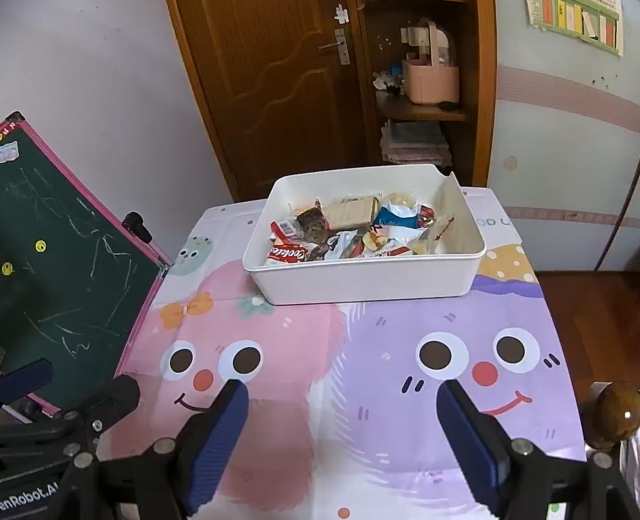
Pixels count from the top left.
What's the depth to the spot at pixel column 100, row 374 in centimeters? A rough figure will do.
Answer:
54 cm
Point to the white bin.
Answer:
column 367, row 282
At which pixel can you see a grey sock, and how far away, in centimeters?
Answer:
I don't see any grey sock in this image.
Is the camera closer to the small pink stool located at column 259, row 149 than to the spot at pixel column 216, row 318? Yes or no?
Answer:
This image doesn't seem to have a small pink stool in it.
